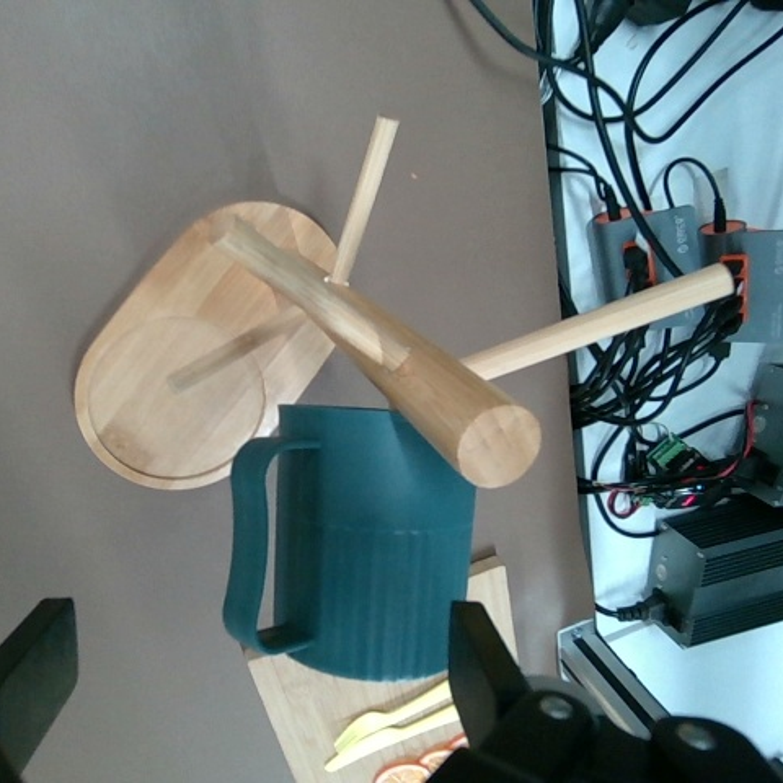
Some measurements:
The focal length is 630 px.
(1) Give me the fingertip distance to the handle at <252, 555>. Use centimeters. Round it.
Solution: Around 6cm.
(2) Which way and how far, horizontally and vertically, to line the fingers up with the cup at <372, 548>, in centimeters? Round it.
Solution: Right: 3cm, then up: 1cm.
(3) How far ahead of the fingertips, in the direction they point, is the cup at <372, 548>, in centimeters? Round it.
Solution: Around 5cm.
